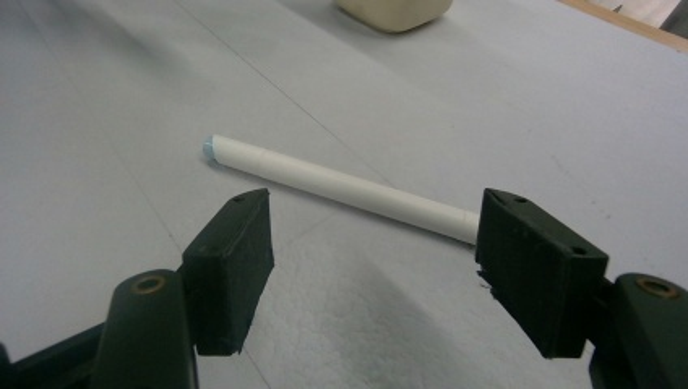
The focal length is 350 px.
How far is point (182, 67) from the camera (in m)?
0.215
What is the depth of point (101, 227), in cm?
14.2
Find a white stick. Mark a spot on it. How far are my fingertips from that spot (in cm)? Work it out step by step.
Where the fingertips would meet: at (371, 214), depth ≈ 11.2 cm
White stick: at (451, 222), depth ≈ 14.7 cm
Ahead = object depth - fingertip depth = 14.7 - 11.2 = 3.5 cm
Right of the fingertips ≈ 3.6 cm
Down from the fingertips ≈ 0.6 cm
Distance = √(ahead² + right² + down²) = √(3.5² + 3.6² + 0.6²) = 5.1 cm
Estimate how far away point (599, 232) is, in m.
0.163
